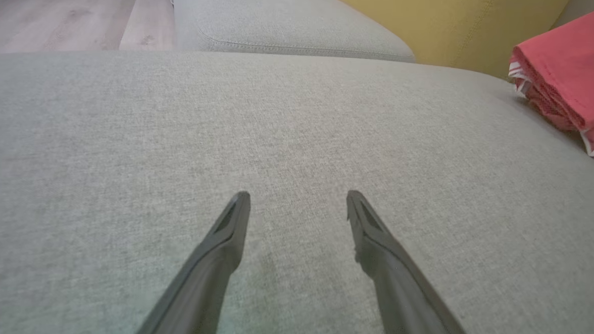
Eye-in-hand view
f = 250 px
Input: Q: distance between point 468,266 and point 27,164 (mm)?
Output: 242 mm
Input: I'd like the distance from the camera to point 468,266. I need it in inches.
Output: 5.1 in
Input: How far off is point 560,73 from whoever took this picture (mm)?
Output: 293 mm
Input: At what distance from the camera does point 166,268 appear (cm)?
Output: 9.9 cm
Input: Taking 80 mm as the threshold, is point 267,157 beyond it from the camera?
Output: yes
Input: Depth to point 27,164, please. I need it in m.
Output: 0.122 m
